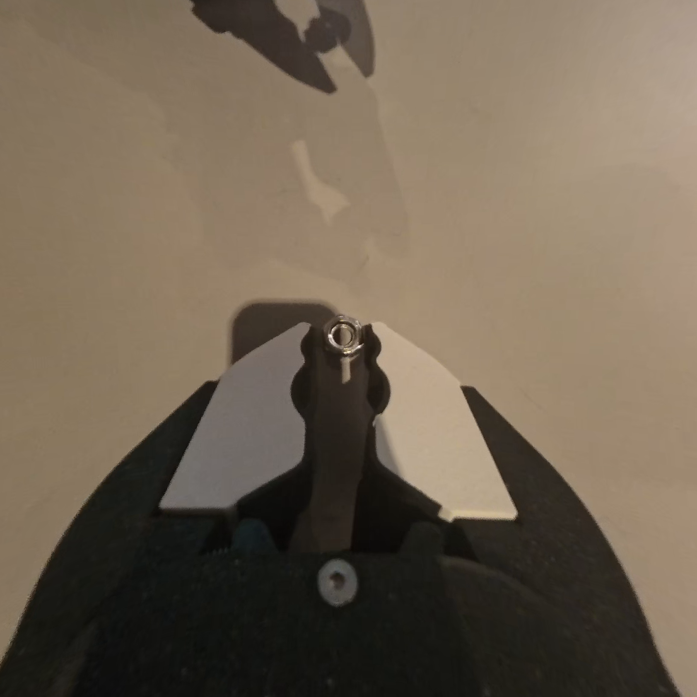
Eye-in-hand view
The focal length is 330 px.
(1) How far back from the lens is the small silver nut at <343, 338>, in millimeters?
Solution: 146 millimeters
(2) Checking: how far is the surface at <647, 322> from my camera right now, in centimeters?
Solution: 15.8 centimeters
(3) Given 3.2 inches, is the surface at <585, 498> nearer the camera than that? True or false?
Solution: false
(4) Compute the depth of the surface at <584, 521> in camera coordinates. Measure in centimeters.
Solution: 6.3 centimeters
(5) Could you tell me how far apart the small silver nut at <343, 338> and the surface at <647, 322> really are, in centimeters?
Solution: 14.1 centimeters
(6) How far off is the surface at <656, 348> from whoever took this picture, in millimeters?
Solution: 156 millimeters
